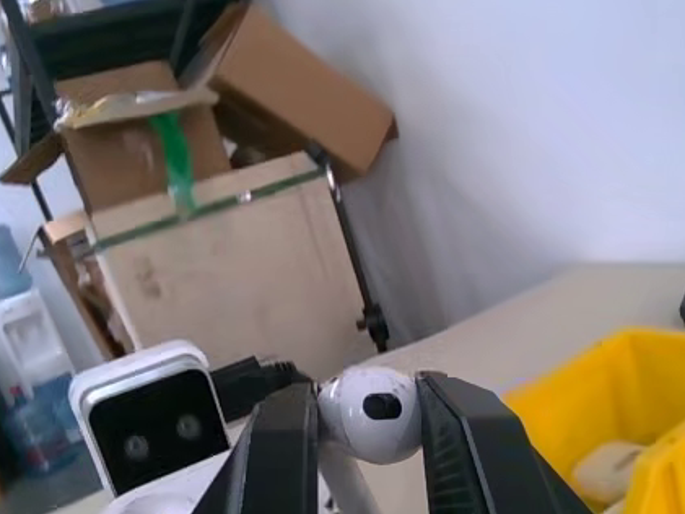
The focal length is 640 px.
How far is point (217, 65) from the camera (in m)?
1.02
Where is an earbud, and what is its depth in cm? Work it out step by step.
Pixel: (370, 404)
Edges: (369, 368), (369, 461)
Apparent size = 461 - 368 = 93 px
Real size ≈ 1.5 cm
Depth = focal length × real size / apparent size = 640 × 1.5 / 93 = 10.3 cm
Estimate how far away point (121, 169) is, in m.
1.01
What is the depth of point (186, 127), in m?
1.03
